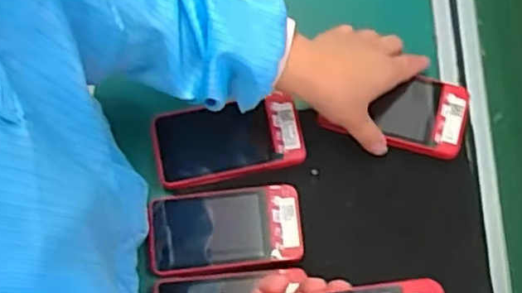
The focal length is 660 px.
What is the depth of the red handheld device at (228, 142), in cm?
55.6
